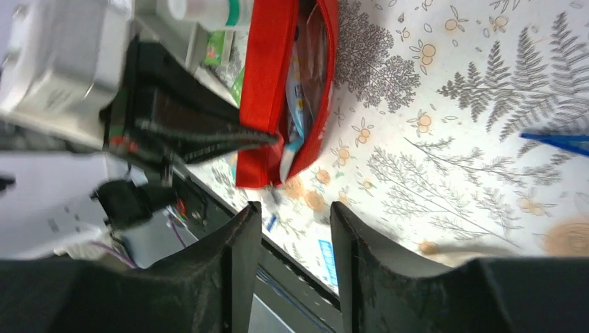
<question>Tell me the sideways offset of the red first-aid pouch relative to the end effector. Give it in centimetres.</question>
<answer>1.3 to the left</answer>
<question>Determine if the end effector, advanced 24 cm along its pointing direction, would still be short of the red first-aid pouch.</question>
<answer>no</answer>
